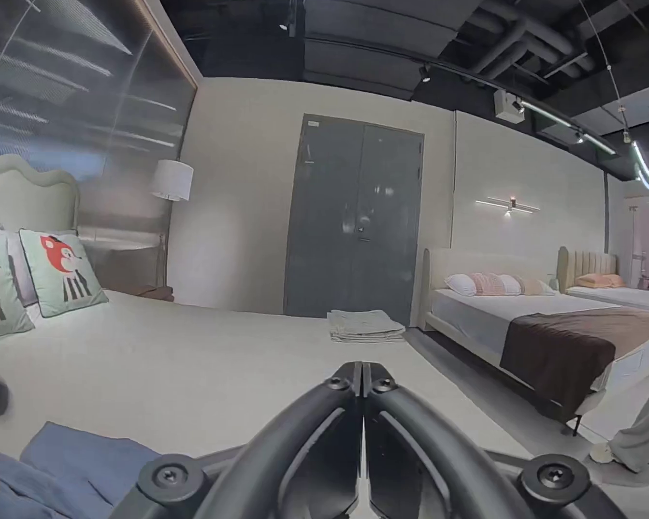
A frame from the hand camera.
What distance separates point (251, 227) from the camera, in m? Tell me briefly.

The z-distance from the camera to point (251, 227) is 2.870 m.

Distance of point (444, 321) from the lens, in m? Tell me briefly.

Point (444, 321) has a depth from the camera of 2.423 m.

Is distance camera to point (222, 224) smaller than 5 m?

yes

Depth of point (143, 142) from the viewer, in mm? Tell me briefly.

In camera coordinates, point (143, 142) has a depth of 2034 mm.

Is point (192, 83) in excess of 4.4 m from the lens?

no

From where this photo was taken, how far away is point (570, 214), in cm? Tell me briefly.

Point (570, 214) lies at roughly 309.8 cm from the camera.

